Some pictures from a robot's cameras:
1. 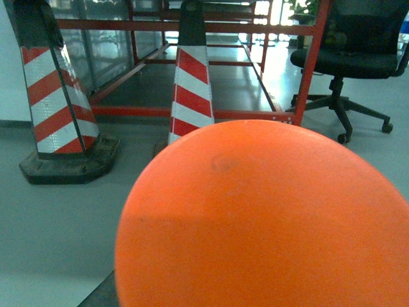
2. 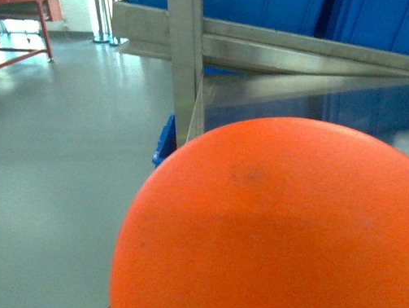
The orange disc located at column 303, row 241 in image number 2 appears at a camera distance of 6.0 cm.
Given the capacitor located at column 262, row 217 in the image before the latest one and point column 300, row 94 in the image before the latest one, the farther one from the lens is point column 300, row 94 in the image before the latest one.
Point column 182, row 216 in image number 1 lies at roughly 7.2 cm from the camera.
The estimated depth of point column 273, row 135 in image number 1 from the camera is 8.9 cm.
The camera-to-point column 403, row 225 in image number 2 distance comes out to 6.1 cm.
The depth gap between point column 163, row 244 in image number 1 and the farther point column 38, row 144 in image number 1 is 95.6 cm.
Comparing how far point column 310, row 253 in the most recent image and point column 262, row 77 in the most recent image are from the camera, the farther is point column 262, row 77 in the most recent image.
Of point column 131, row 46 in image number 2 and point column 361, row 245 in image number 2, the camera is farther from point column 131, row 46 in image number 2.
